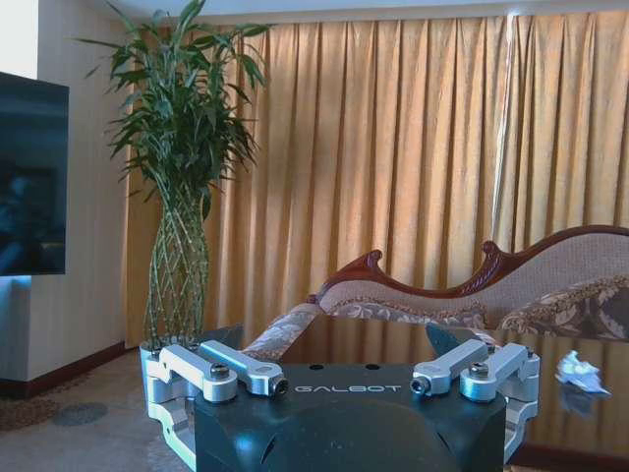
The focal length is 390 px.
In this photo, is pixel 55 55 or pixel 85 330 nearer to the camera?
pixel 55 55

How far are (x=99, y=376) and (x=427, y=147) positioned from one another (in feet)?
8.150

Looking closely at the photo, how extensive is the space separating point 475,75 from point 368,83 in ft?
2.143

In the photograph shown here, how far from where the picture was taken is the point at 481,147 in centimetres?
236.8

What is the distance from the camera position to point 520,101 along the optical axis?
7.667 feet

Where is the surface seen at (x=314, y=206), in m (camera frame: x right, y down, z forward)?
(-0.017, -0.225, 2.565)

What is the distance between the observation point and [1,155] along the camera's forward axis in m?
1.732

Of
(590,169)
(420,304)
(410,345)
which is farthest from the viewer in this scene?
(590,169)

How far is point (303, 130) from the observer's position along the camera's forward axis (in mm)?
2552

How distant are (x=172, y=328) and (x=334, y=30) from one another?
6.836 ft

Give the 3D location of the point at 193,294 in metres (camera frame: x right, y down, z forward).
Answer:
(-0.641, 0.278, 2.007)

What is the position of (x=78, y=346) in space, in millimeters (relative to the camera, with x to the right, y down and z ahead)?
(-1468, 650, 2360)

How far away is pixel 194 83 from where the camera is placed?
71.96 inches

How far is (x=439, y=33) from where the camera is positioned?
239.7cm

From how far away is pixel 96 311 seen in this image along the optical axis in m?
2.504

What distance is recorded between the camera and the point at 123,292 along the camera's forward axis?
2.750m

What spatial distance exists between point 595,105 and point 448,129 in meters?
0.855

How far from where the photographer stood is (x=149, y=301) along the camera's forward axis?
1926 mm

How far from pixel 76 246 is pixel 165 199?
2.735ft

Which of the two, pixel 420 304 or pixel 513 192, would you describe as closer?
pixel 420 304

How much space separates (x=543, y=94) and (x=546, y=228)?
0.812 m

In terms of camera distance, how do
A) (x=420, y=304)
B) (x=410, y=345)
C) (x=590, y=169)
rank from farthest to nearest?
(x=590, y=169)
(x=420, y=304)
(x=410, y=345)

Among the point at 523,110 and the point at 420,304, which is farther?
the point at 523,110
